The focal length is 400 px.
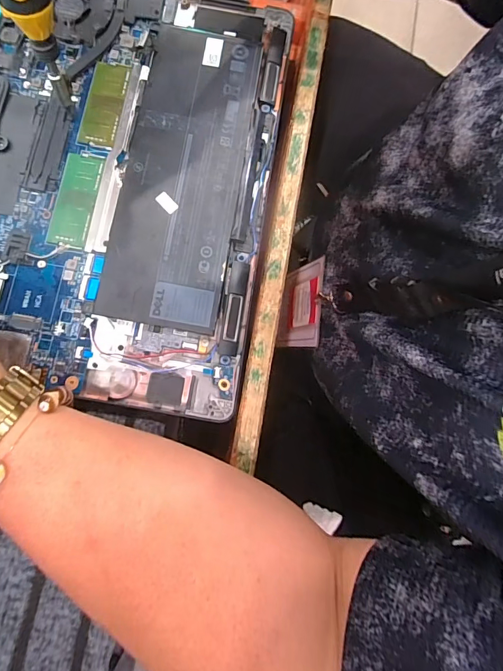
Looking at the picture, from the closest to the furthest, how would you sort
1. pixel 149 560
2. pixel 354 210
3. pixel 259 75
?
pixel 149 560
pixel 259 75
pixel 354 210

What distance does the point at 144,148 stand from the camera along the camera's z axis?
266mm

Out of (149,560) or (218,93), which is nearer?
(149,560)

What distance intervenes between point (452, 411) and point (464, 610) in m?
0.096

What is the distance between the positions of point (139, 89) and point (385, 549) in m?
0.346

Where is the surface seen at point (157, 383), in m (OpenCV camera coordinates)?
(-0.067, 0.030, 0.276)

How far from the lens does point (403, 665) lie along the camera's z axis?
0.712 ft

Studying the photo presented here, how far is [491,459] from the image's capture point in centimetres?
24.4

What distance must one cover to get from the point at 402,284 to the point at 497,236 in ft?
0.209

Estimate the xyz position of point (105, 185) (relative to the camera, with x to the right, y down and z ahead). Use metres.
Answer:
(-0.108, -0.111, 0.265)

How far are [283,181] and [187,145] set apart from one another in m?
0.084

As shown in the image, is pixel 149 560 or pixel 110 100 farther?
pixel 110 100

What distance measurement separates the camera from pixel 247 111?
28.1cm

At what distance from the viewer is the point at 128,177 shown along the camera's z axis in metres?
0.265

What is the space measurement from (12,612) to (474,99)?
0.465m

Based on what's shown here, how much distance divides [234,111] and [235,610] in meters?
0.307

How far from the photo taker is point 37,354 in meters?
0.257

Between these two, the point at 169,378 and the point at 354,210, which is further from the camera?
the point at 354,210

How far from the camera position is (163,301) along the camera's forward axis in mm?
267

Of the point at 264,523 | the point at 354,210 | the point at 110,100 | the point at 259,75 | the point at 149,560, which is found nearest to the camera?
the point at 149,560

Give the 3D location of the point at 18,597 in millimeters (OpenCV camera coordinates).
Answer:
(-152, 164, 270)

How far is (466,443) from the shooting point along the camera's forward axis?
257 millimetres

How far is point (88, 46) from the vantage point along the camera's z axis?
266mm
